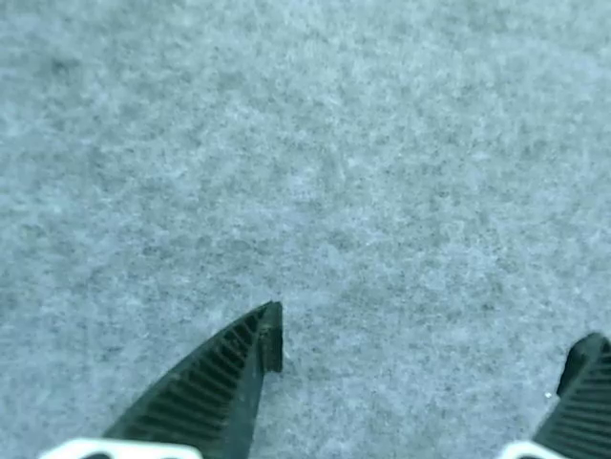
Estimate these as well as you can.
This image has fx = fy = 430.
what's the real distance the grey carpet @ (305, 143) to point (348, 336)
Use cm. Roughly 5.9 cm in a straight line.
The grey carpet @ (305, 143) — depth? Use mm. Roughly 131 mm.
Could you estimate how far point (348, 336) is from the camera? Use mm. Approximately 128 mm.
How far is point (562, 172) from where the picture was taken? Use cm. Around 14.3 cm.
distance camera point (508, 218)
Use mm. 139 mm from the camera.
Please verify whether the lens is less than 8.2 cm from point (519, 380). Nope
